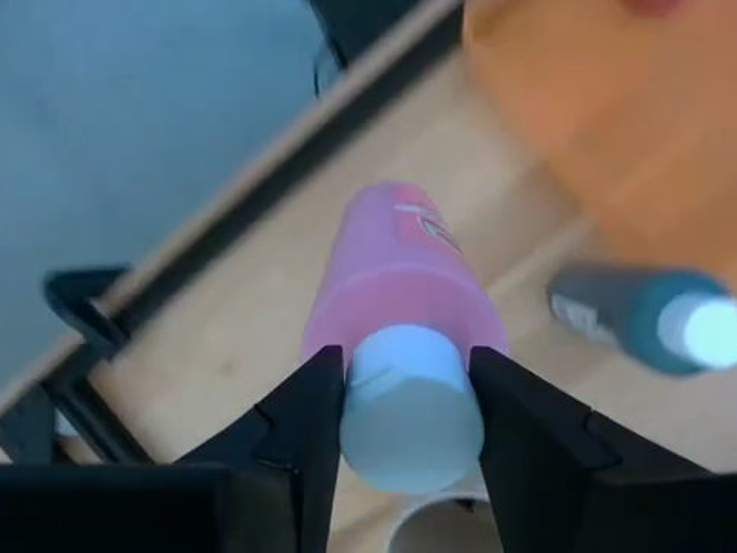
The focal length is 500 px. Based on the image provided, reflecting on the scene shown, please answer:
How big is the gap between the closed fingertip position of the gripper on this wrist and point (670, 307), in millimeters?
157

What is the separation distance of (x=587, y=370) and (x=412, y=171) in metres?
0.19

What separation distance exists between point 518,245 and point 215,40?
1114 millimetres

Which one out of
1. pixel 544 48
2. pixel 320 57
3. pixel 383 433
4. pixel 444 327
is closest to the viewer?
pixel 383 433

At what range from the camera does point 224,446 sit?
0.06 metres

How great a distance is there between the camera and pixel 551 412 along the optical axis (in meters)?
0.07

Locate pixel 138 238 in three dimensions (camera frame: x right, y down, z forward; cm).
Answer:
(-58.5, -9.5, 125.1)

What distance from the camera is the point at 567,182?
1.156 feet

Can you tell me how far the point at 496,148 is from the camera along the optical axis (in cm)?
35.4

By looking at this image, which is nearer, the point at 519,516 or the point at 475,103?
the point at 519,516

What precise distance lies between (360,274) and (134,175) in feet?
4.25

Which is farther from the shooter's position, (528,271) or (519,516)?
(528,271)

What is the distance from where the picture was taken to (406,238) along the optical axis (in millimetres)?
139

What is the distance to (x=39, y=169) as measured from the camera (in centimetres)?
125.8

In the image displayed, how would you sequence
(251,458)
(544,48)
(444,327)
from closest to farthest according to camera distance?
(251,458) → (444,327) → (544,48)

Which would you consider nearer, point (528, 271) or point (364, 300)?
point (364, 300)

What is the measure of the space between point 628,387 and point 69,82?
1.41 metres

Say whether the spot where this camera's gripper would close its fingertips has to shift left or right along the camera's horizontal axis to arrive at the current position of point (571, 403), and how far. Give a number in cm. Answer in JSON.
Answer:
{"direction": "right", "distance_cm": 2.4}

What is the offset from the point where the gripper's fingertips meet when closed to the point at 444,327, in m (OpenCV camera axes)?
(0.010, -0.008, 0.004)

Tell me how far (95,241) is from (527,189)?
47.98 inches

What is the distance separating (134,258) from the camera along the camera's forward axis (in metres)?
1.26

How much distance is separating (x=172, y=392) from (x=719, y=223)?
1.372 feet

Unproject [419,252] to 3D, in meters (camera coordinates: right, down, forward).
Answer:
(0.013, -0.006, 0.126)

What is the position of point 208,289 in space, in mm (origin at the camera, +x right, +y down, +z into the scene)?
(-123, 10, 378)

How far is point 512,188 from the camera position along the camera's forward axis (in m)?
0.36

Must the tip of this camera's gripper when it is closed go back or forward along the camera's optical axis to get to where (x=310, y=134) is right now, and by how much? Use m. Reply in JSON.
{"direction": "forward", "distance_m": 0.239}

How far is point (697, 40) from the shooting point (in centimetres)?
33.9
